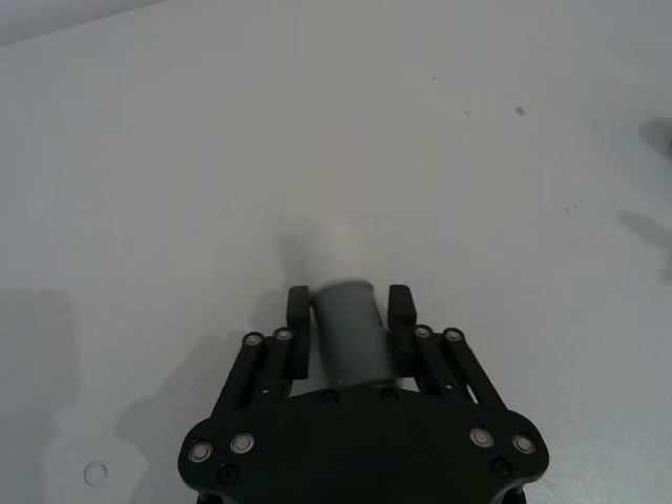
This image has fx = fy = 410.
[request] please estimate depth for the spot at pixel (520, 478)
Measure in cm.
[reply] Approximately 9.1 cm.
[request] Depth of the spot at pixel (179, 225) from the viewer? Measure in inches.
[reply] Maybe 7.5 in.
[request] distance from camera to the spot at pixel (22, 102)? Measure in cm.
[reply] Close to 22.2 cm.
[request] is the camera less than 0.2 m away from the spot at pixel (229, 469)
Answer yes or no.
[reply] yes
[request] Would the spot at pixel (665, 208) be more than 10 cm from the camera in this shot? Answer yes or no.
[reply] yes
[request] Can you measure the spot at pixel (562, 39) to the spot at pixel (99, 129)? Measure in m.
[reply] Around 0.272 m, point to point.
